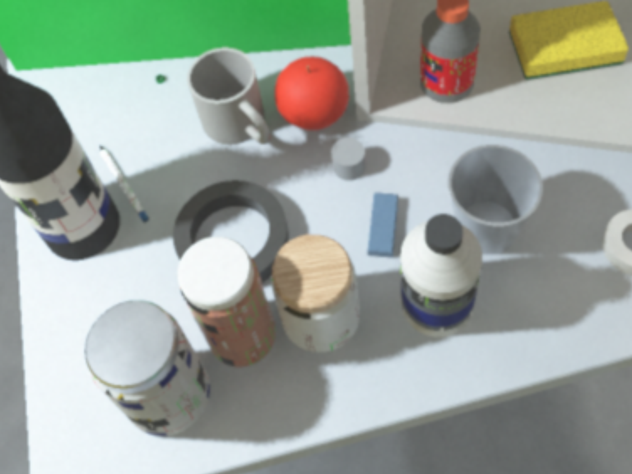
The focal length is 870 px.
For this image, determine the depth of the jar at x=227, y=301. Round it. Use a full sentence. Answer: Seen from the camera, the jar at x=227, y=301 lies at a depth of 27 inches.
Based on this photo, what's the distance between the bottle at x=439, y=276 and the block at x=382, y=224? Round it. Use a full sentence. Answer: The actual distance between the bottle at x=439, y=276 and the block at x=382, y=224 is close to 6 inches.
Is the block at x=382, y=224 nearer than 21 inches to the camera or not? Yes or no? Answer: No.
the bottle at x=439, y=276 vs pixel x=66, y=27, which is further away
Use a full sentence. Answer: Checking the bottle at x=439, y=276 against pixel x=66, y=27, the farther from the camera turns out to be pixel x=66, y=27.
